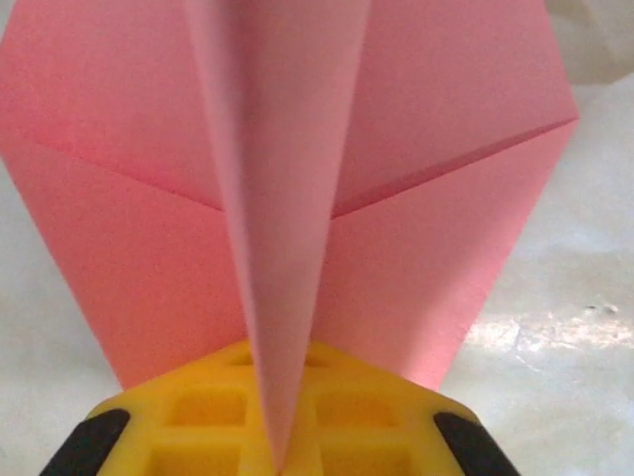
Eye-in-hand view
<question>Quick one: lateral offset from the jaws to the paper plane at pixel <126, 192>?
(A) 29 mm to the left (B) 29 mm to the right</question>
<answer>(A) 29 mm to the left</answer>
<question>What's the distance to the paper plane at pixel <126, 192> from the camera position?
(A) 90 mm (B) 430 mm (C) 255 mm (D) 151 mm</question>
<answer>(A) 90 mm</answer>
